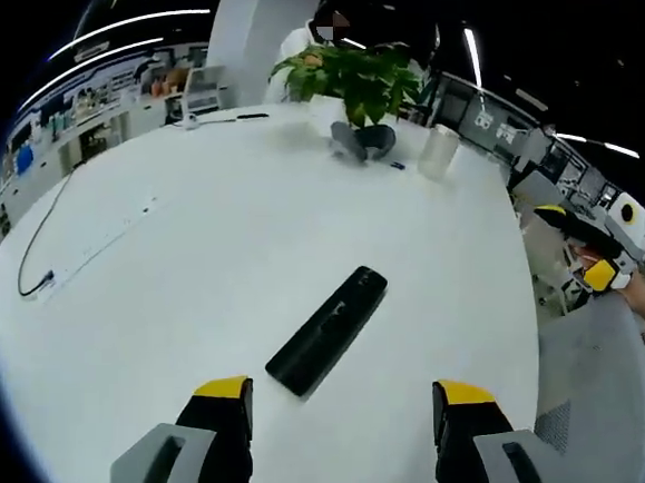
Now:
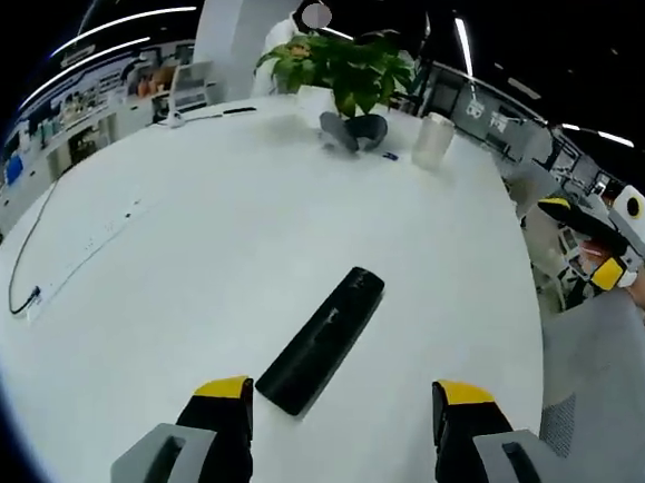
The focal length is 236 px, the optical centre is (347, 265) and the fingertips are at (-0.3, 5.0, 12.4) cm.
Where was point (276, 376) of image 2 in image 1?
[284, 361]
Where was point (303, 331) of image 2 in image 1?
[310, 322]
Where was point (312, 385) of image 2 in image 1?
[317, 370]
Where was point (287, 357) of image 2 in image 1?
[295, 345]
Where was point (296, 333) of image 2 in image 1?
[304, 323]
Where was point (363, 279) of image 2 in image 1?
[368, 277]
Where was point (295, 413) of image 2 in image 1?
[300, 394]
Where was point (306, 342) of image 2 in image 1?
[312, 332]
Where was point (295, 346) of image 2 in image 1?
[302, 336]
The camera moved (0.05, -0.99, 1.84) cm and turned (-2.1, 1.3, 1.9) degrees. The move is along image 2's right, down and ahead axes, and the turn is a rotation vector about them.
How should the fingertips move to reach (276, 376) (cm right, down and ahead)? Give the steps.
Match in image 1: (284, 361)
Lens distortion: too large to triangulate
Depth by eye ≈ 15.0 cm
Right of the camera ≈ -5.1 cm
Down from the camera ≈ 8.0 cm
Offset = (right, down, depth) - fingertips = (-5.1, 8.0, 15.0) - (-0.3, 5.0, 12.4) = (-4.8, 3.0, 2.6) cm
Between the fingers? no
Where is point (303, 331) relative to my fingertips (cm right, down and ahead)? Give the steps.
Match in image 1: (310, 322)
Lens distortion: small
With the camera's turn undone = (310, 322) rotated by (2.1, -1.3, -1.9) degrees = (307, 314)
Parallax in y = 314 - 331 = -17 px
Pixels from centre = 314 - 265 = 49 px
Depth = (focal length × move down - pixels from centre × move ahead) / parallax = (236 × (-0.99) - 49 × 1.84) / (-17) = (-233.64 - 90.16) / (-17) = -323.8 / (-17) = 19.0 cm
Right of the camera ≈ -3.7 cm
Down from the camera ≈ 5.6 cm
Offset = (right, down, depth) - fingertips = (-3.7, 5.6, 19.0) - (-0.3, 5.0, 12.4) = (-3.4, 0.6, 6.6) cm
Between the fingers? no
